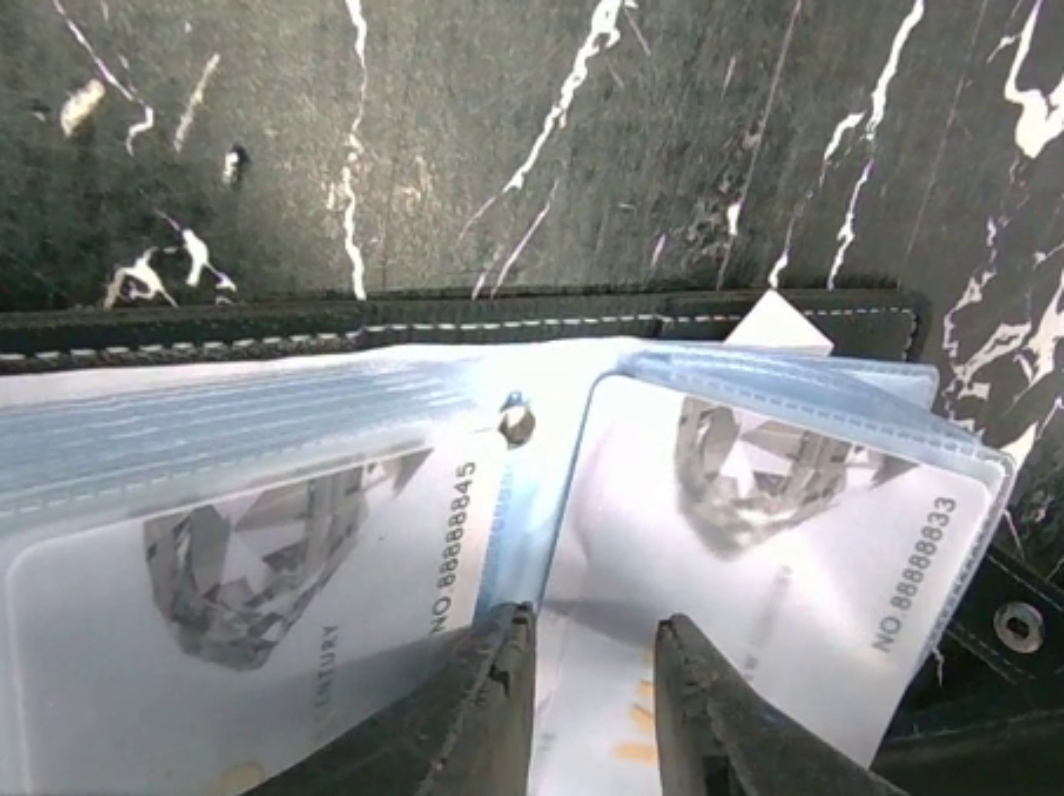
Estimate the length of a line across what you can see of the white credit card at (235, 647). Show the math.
True size ≈ 5.2 cm
Endpoints: (17, 701), (477, 588)
Size in pixels = √((477 - 17)² + (701 - 588)²) = 474 px
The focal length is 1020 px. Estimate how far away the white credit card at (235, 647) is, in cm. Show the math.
Depth = focal length · true size / size in pixels = 1020 · 5.2 / 474 = 11.2 cm
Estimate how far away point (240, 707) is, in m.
0.111
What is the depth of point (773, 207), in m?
0.139
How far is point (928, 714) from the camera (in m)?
0.153
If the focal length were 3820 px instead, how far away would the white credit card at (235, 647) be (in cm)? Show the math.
Depth = focal length · true size / size in pixels = 3820 · 5.2 / 474 = 41.9 cm
